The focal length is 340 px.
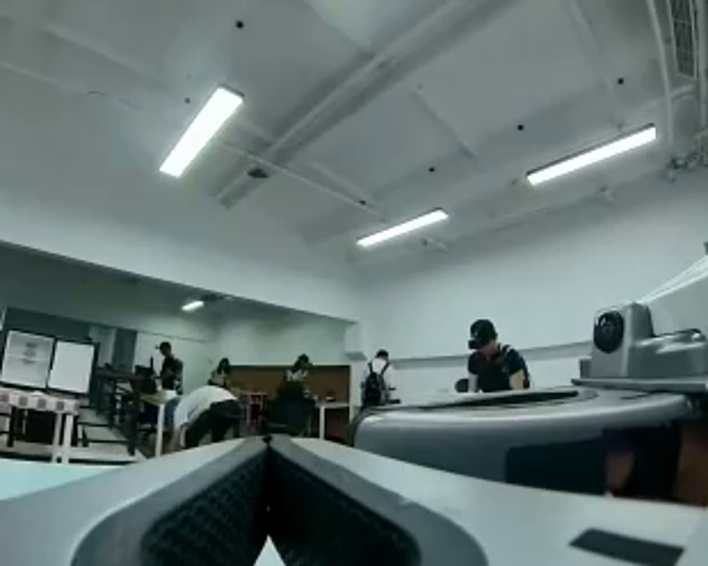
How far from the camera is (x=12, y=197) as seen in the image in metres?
2.343

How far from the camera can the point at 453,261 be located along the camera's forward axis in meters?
5.129

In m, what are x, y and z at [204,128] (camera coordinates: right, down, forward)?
(-1.023, -1.120, 2.165)

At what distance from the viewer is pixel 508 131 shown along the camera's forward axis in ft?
10.906

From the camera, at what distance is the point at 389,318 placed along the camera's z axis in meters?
5.587

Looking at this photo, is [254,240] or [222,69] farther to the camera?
[254,240]

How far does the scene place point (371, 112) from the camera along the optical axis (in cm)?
311.5

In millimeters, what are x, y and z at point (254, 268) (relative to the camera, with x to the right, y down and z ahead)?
(-1331, -202, 4532)

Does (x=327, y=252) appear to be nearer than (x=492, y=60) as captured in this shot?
No

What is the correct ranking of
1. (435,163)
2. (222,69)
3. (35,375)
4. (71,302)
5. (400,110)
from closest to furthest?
1. (35,375)
2. (222,69)
3. (400,110)
4. (435,163)
5. (71,302)

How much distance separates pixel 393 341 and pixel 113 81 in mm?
5025

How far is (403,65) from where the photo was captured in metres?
2.546

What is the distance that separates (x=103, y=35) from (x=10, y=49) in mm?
1032

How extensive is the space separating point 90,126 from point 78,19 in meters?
1.386

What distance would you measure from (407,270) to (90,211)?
451.2 centimetres

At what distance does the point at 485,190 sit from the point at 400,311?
220.9cm

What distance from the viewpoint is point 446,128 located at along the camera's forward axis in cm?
333.0

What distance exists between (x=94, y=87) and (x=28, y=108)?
0.959 m

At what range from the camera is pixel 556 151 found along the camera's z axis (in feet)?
11.482

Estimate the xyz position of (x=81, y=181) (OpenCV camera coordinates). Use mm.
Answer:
(-2942, -1151, 2922)

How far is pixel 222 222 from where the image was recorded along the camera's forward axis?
4272 mm

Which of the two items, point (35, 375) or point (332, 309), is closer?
point (35, 375)

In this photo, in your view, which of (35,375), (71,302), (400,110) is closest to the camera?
(35,375)
